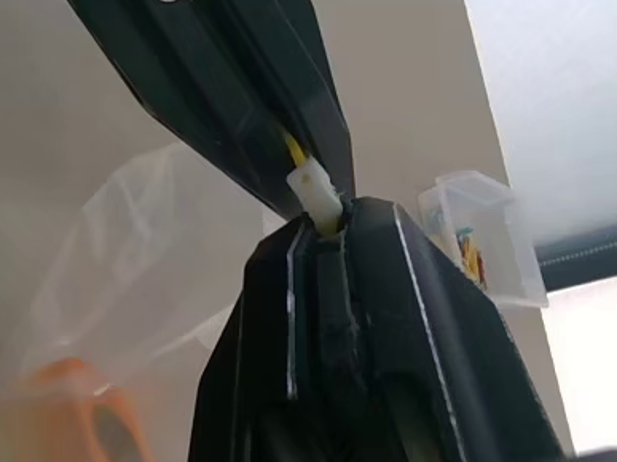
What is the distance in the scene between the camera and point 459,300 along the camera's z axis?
0.07m

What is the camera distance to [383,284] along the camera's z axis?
6.8 cm

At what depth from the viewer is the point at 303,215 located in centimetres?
10.5

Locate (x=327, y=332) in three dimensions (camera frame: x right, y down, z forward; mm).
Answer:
(2, 11, 67)

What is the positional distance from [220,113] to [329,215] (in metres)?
0.03

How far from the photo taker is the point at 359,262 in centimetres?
7.2

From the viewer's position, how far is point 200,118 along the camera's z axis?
107 millimetres

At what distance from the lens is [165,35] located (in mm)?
103

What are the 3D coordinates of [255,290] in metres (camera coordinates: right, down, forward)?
(-0.006, 0.007, 0.074)

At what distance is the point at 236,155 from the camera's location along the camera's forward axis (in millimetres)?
107

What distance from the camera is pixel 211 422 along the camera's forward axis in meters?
0.07

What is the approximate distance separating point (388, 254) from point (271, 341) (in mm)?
16

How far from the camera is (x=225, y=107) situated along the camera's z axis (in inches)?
4.18

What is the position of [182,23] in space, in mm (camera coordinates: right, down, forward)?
(-21, -35, 103)

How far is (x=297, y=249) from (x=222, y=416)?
0.074 ft

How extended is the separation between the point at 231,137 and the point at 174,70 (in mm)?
16
